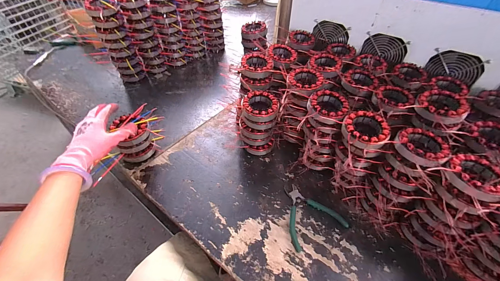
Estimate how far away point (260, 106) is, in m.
0.53
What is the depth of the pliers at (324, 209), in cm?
51.6
